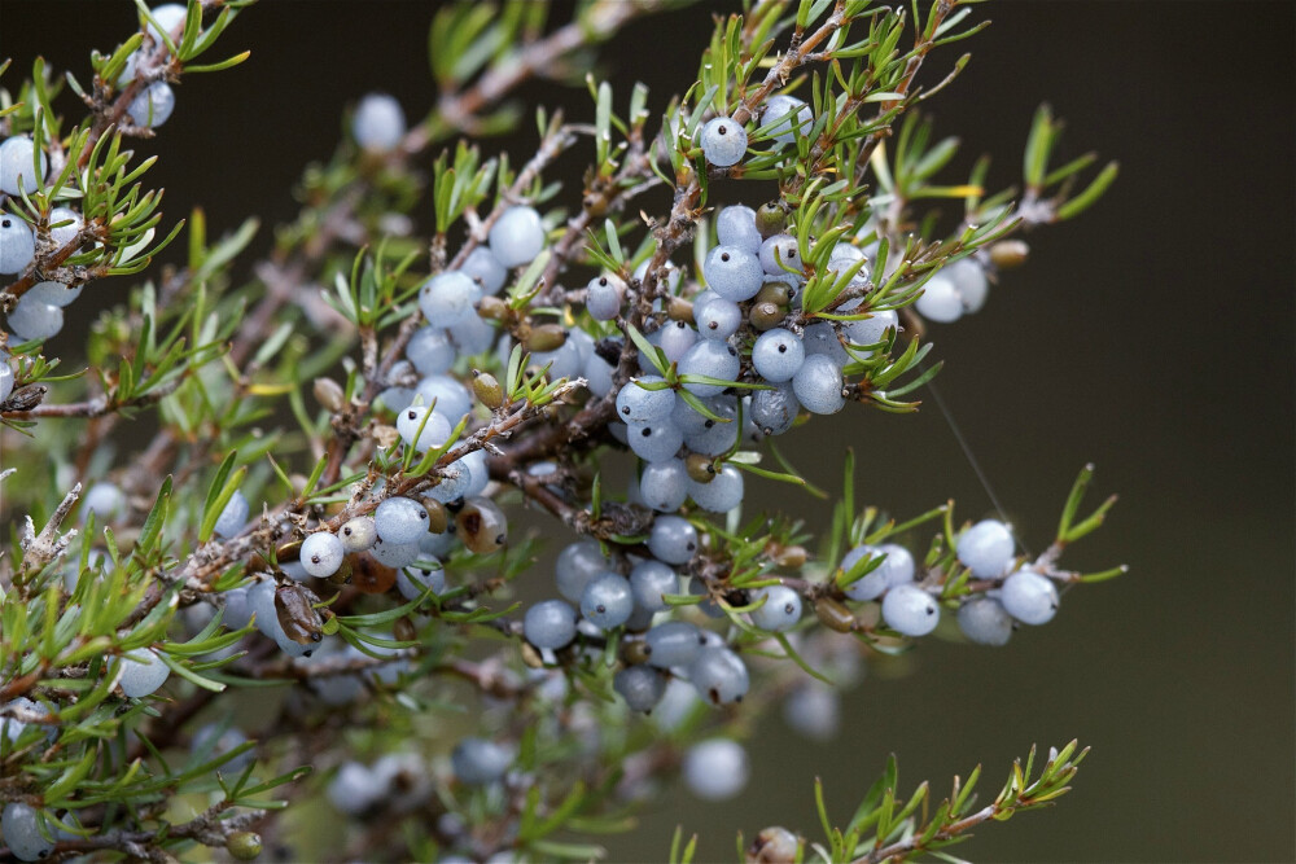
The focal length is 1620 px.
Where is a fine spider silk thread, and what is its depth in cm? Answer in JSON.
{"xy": [973, 461], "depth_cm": 19.4}
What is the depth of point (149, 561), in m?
0.14
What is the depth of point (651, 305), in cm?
14.6
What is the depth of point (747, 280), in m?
0.14
